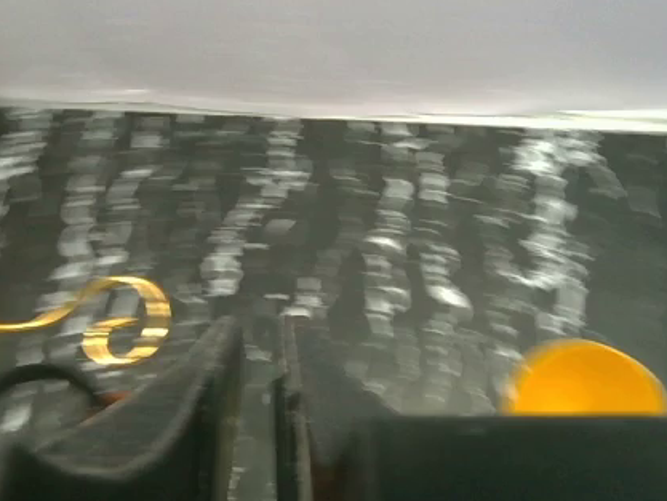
Input: distance from camera to the surface at (x=626, y=178)?
Output: roughly 22.7 inches
Input: How far is the surface at (x=231, y=316) from where the picture was taken?
Output: roughly 23.6 inches
Input: Which lies at the greater depth: the surface at (x=288, y=306) or the surface at (x=31, y=380)?
Output: the surface at (x=288, y=306)
Input: What is the direct line distance between the surface at (x=259, y=159) and the surface at (x=288, y=306)?
Output: roughly 6.6 inches
Input: So how far away from us is the surface at (x=605, y=333) in this picture?
Output: roughly 20.9 inches
Input: Distance, the surface at (x=626, y=178) to the surface at (x=605, y=333)?
Output: roughly 5.7 inches
Input: What's the camera's distance to the surface at (x=426, y=63)?
Output: roughly 23.0 inches
Input: How far away from the viewer does the surface at (x=259, y=159) sit?
Output: roughly 25.8 inches
